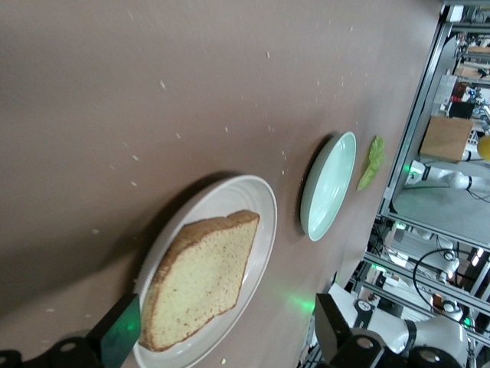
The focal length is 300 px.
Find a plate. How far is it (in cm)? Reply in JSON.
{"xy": [331, 172], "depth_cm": 54.7}
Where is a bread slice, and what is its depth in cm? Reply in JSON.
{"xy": [196, 283], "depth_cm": 26.6}
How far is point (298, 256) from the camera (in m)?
0.58
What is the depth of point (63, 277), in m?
0.18
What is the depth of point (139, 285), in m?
0.20
